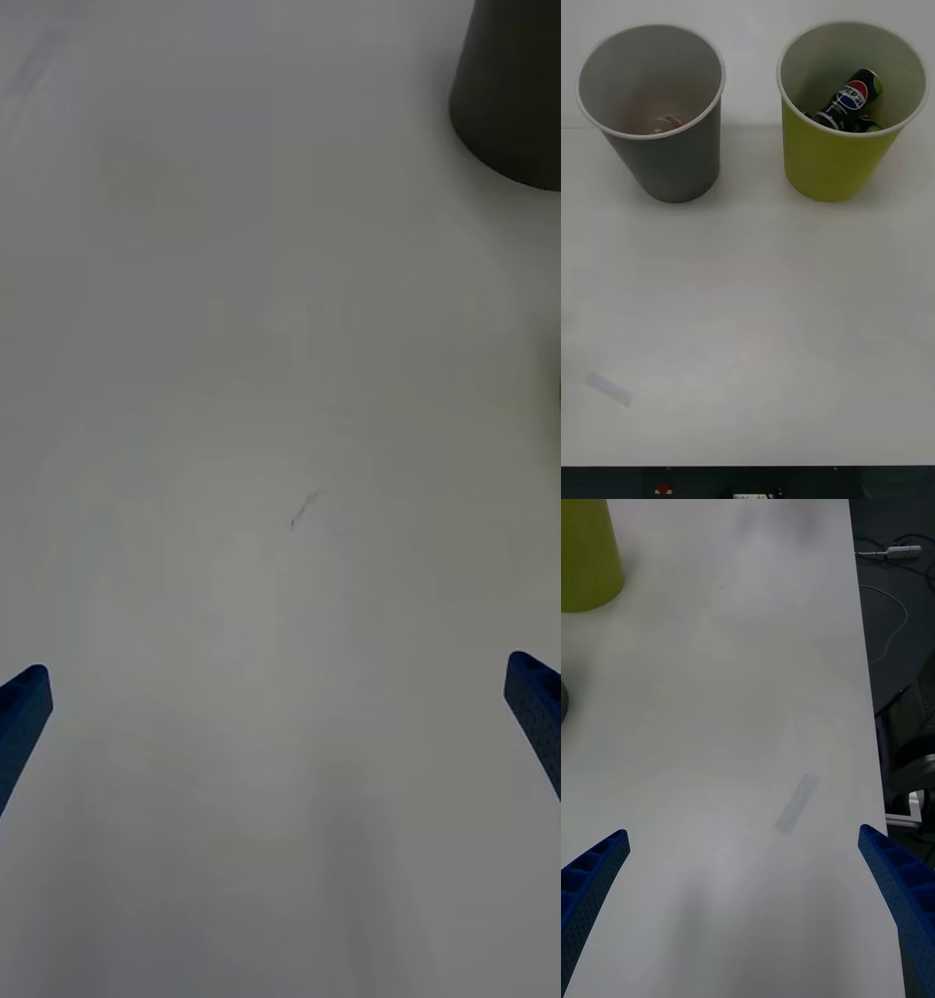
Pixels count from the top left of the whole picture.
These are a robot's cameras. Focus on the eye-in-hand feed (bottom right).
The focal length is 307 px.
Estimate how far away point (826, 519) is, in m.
0.650
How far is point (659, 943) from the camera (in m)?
0.302
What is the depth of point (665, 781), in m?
0.377
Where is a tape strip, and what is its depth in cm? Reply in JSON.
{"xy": [797, 801], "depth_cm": 37.4}
